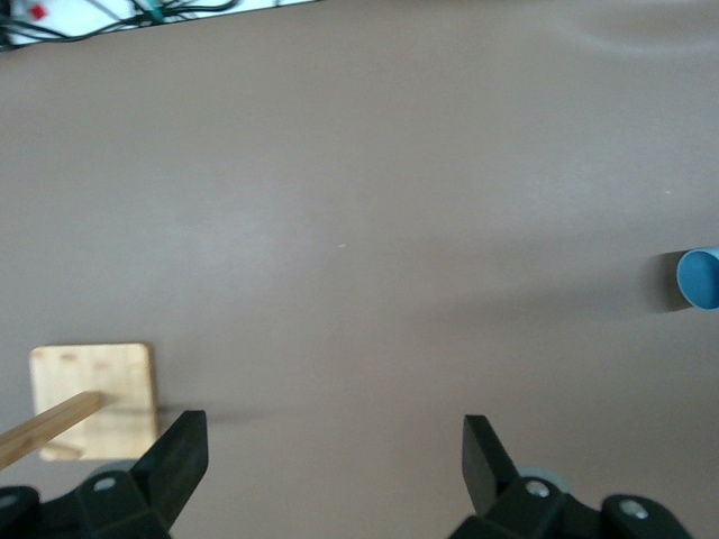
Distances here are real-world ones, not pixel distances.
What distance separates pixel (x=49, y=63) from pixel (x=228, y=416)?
523 millimetres
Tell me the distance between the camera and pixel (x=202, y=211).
576 millimetres
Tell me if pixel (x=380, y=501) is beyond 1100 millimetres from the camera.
no
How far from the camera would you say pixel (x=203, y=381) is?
593 millimetres
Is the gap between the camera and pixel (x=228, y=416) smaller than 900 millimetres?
yes
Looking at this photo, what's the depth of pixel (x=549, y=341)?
577 millimetres
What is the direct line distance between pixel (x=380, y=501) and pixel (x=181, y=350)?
343 millimetres
